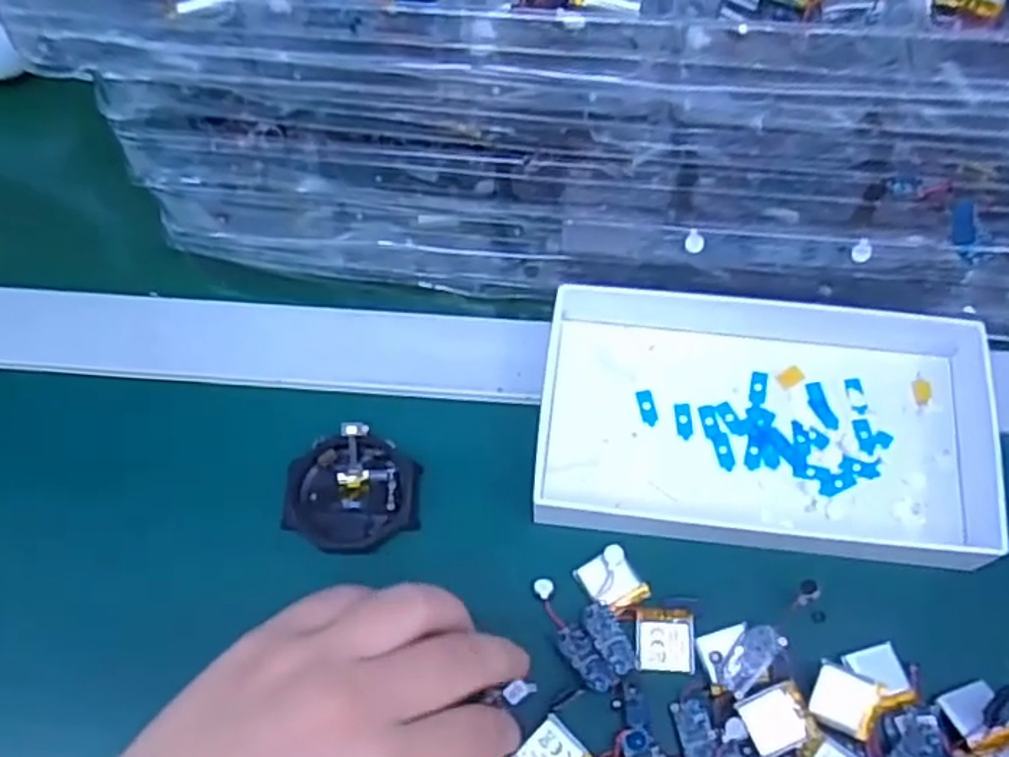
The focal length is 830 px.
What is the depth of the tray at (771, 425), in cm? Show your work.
Endpoints: (541, 408), (1002, 454)
Real size ≈ 19.0 cm
Size in the image = √((1002 − 541)² + (454 − 408)²) = 463 px
Distance = focal length × real size / size in the image = 830 × 19.0 / 463 = 34.1 cm
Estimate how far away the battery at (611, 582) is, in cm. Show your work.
Endpoints: (604, 549), (641, 603)
Real size ≈ 2.5 cm
Size in the image = √((641 − 604)² + (603 − 549)²) = 65 px
Distance = focal length × real size / size in the image = 830 × 2.5 / 65 = 31.9 cm
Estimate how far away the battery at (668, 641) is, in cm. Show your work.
Endpoints: (664, 608), (664, 672)
Real size ≈ 2.4 cm
Size in the image = 672 − 608 = 64 px
Distance = focal length × real size / size in the image = 830 × 2.4 / 64 = 31.1 cm
